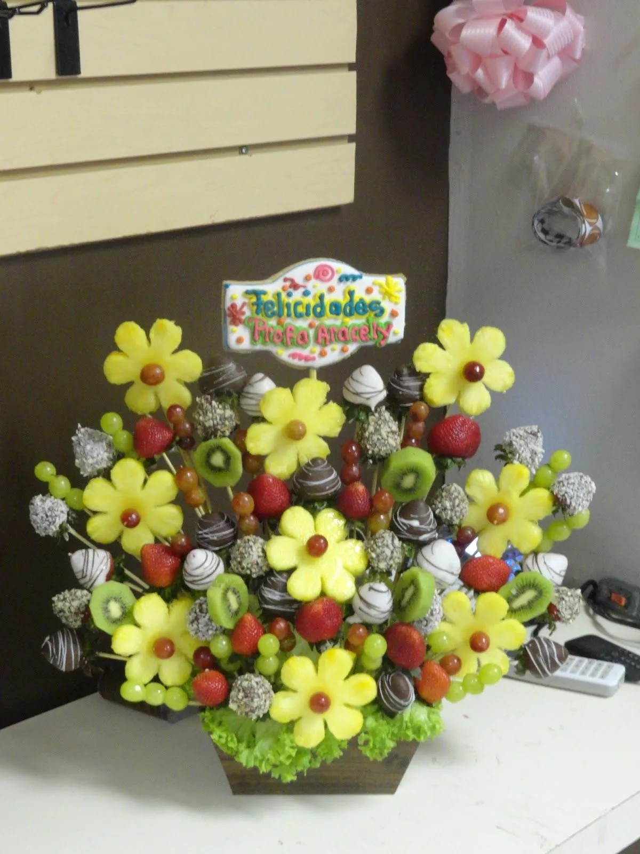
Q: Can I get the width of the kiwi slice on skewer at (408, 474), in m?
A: 0.05 metres
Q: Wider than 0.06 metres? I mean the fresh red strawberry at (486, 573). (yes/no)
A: No
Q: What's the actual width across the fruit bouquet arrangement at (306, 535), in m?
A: 0.49 metres
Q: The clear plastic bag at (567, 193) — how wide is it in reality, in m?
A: 0.11 metres
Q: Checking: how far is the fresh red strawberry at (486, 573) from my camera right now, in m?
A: 1.45 metres
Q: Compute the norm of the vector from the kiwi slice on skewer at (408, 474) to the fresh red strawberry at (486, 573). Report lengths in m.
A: 0.12 metres
